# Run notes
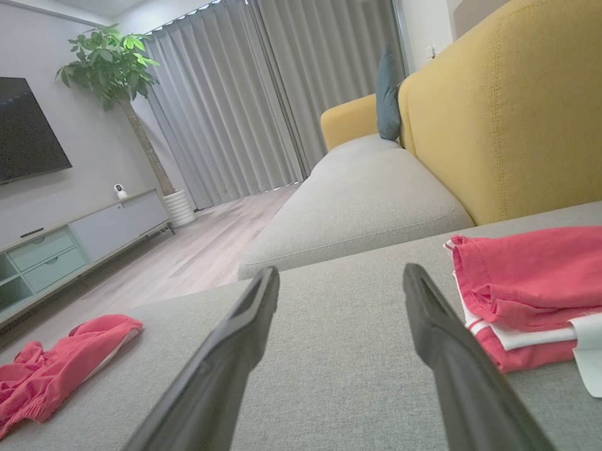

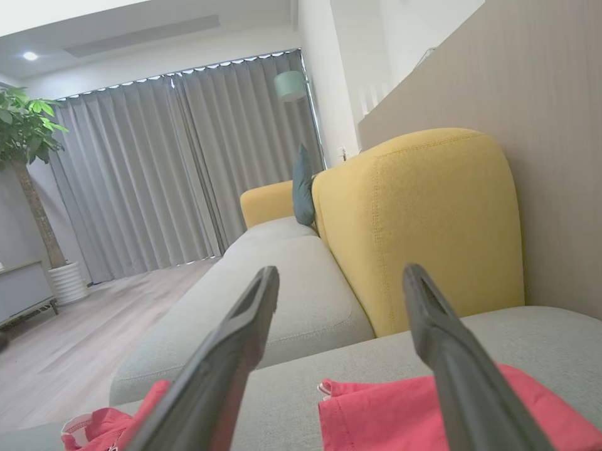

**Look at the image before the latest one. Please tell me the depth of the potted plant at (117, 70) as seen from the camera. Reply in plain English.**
From the lens, the potted plant at (117, 70) is about 10.4 ft away.

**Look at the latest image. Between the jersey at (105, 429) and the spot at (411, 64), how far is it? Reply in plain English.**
The jersey at (105, 429) lies at a distance from the spot at (411, 64) of about 5.6 ft.

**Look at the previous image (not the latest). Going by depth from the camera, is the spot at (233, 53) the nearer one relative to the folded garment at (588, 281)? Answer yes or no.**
No

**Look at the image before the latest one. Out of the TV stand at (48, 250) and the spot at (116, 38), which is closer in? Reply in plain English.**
Of the TV stand at (48, 250) and the spot at (116, 38), the camera is closer to the TV stand at (48, 250).

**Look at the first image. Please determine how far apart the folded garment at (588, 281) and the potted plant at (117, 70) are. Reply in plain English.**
The folded garment at (588, 281) and the potted plant at (117, 70) are 12.7 ft apart.

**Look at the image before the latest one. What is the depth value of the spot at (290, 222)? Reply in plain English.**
The spot at (290, 222) lies at roughly 2.7 ft from the camera.

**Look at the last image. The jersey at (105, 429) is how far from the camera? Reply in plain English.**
The camera sees the jersey at (105, 429) at a depth of 1.1 ft.

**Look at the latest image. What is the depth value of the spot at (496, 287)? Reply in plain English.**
As far as I can tell, the spot at (496, 287) is 1.8 ft from the camera.

